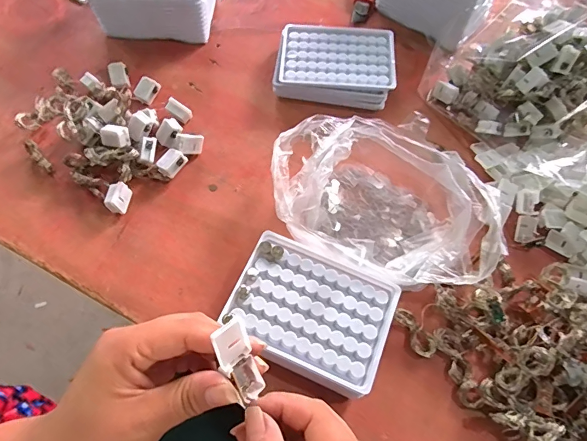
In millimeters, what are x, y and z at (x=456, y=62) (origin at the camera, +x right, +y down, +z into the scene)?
(199, -193, 501)

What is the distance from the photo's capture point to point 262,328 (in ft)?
1.086

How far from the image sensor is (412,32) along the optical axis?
1.808ft

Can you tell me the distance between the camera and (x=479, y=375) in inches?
13.89

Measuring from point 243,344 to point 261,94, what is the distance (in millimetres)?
332

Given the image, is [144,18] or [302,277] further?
[144,18]

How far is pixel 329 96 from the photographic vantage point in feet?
1.539

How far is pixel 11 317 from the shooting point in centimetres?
89.0

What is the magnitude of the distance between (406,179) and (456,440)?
0.244 m

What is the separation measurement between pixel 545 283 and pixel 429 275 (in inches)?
4.64

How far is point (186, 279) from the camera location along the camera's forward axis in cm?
37.6

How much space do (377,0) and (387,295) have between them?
1.395 feet

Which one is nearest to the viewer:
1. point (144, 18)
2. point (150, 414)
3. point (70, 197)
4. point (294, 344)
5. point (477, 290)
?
point (150, 414)

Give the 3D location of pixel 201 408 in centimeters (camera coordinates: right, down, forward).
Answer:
(-5.1, 10.5, 22.8)

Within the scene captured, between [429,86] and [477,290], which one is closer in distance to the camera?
[477,290]

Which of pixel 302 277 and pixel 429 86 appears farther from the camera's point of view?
pixel 429 86

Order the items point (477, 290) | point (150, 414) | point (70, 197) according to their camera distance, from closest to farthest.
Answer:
1. point (150, 414)
2. point (477, 290)
3. point (70, 197)

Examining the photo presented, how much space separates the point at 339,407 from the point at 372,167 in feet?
0.788

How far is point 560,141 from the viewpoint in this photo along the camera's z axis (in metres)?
0.448

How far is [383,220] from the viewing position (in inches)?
16.36

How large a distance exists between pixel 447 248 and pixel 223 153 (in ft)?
0.807

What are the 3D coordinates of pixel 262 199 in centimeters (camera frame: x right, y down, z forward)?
(-3.2, -2.1, 41.8)

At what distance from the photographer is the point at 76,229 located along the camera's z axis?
0.391 m
